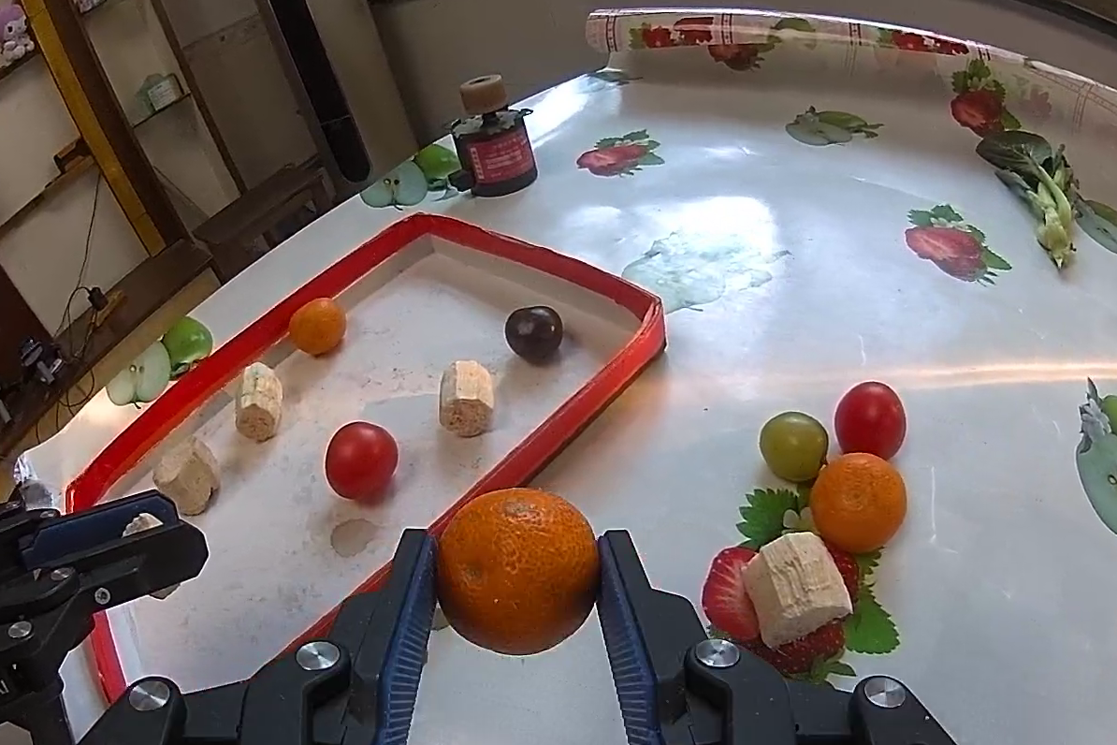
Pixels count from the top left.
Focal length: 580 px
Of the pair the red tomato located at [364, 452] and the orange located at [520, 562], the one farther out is the red tomato.
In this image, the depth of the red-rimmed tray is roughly 0.39 m.
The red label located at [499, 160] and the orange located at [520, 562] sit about 0.37 m from each other.
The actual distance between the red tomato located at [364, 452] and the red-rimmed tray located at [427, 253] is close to 0.19 m.
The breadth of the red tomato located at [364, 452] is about 0.03 m.
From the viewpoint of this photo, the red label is 0.41 m away.
